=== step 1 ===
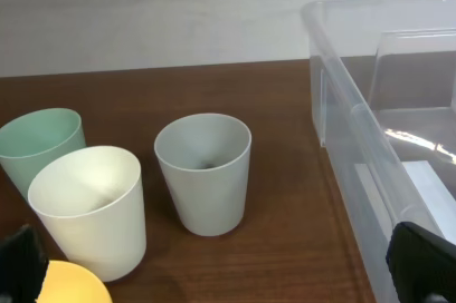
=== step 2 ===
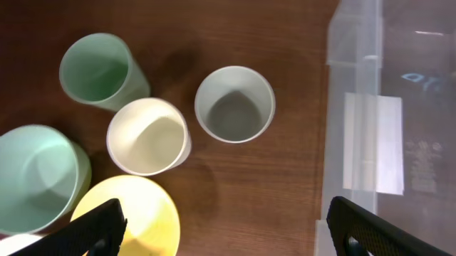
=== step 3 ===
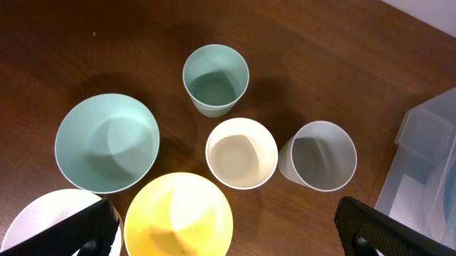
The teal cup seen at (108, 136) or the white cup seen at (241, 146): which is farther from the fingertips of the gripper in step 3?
the teal cup

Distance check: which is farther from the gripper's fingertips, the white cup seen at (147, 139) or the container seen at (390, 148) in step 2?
the container

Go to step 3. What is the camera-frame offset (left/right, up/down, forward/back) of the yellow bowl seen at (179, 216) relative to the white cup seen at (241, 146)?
left by 82mm, down by 90mm, back by 28mm

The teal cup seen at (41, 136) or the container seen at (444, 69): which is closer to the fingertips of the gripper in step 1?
the teal cup

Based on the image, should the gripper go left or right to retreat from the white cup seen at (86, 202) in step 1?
right

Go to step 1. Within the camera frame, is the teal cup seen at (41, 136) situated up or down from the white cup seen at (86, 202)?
up

